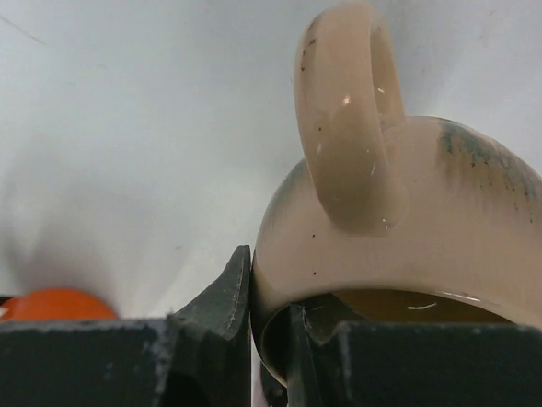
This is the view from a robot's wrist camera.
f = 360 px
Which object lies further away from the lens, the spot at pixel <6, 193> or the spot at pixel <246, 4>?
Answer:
the spot at pixel <6, 193>
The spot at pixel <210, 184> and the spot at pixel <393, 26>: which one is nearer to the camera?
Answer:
the spot at pixel <393, 26>
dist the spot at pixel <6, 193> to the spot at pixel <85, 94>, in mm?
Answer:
85 mm
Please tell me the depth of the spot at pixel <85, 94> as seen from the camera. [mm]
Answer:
199 mm
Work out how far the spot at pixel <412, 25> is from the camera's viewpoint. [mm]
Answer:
191 mm
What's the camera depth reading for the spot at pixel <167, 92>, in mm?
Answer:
201 mm
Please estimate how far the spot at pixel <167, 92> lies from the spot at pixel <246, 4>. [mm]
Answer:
62 mm
